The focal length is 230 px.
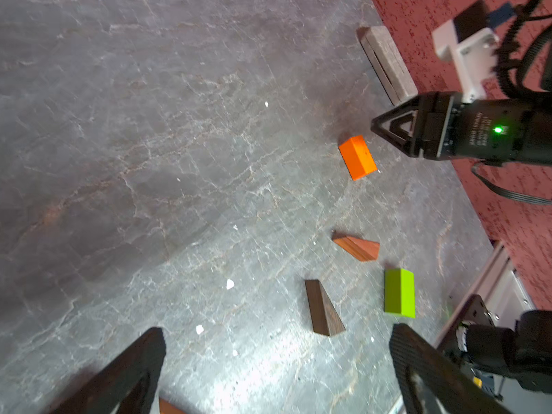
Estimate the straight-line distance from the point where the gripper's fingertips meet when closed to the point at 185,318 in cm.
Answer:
16.7

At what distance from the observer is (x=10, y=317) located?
177 mm

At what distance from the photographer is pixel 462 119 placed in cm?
24.2

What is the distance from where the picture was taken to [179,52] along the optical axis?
0.985 feet

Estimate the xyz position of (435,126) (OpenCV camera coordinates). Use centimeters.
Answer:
(17.2, -8.1, 24.8)

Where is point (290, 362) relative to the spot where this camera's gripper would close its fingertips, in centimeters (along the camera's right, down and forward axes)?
(1.6, 11.4, 16.8)

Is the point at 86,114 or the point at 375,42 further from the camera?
the point at 375,42

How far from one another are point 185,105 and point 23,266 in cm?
20.9

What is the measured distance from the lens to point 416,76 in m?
0.603

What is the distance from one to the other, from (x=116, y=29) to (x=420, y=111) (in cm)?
36.2

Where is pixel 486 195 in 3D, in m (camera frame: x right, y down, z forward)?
(0.518, -0.028, 0.567)

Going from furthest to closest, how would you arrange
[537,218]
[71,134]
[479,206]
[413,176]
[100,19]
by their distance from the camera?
[479,206]
[537,218]
[413,176]
[100,19]
[71,134]

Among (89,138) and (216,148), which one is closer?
(89,138)

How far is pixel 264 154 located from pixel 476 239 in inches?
20.91

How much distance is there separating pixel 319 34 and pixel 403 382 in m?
0.526

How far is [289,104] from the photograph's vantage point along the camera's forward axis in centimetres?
36.7

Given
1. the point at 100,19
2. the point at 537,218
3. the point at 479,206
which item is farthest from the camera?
the point at 479,206

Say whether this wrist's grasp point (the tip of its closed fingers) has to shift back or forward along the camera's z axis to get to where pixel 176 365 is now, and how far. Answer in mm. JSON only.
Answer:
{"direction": "forward", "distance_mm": 120}

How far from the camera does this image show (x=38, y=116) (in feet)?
0.707

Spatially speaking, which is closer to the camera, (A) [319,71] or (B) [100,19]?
(B) [100,19]

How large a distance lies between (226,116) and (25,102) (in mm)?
190

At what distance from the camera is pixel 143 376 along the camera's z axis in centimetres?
8.2

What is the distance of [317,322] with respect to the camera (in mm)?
280

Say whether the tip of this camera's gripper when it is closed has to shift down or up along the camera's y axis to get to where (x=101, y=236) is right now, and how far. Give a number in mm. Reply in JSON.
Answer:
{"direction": "up", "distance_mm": 25}

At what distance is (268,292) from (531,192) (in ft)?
2.057

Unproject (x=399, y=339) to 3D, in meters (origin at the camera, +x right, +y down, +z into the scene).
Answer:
(0.047, 0.047, 0.089)

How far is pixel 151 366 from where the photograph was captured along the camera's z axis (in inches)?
3.43
